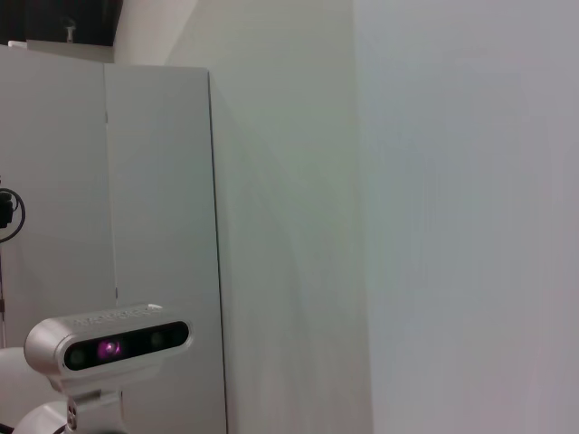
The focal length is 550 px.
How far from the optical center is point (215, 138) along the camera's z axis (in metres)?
2.038

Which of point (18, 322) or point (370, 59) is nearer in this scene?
point (370, 59)

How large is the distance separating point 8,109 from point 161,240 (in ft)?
2.258

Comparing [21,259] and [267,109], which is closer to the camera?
[267,109]

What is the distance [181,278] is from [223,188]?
1.266 ft

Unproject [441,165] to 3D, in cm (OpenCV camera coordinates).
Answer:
(17.2, -6.2, 64.7)

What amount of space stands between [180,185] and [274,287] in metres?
0.731

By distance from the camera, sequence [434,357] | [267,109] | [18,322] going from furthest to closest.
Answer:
[18,322] → [267,109] → [434,357]

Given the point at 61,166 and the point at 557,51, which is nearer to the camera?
the point at 557,51

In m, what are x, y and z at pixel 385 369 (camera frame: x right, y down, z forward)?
(0.129, 0.216, 0.785)

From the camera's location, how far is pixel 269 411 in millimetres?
1608

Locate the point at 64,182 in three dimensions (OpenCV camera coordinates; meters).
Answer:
(-0.823, -0.129, 1.970)

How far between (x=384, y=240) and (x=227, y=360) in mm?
1385

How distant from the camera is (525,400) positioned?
55.0 cm

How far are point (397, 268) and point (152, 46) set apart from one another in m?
2.652

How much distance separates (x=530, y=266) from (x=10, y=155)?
6.107 feet

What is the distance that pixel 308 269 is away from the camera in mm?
1305

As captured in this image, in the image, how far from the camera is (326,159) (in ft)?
3.928

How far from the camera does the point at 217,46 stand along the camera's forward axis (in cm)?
195.2

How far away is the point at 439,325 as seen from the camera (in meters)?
0.668

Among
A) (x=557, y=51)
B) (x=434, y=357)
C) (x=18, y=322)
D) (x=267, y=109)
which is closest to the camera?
(x=557, y=51)

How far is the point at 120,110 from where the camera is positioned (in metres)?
2.021

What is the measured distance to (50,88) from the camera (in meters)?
1.964
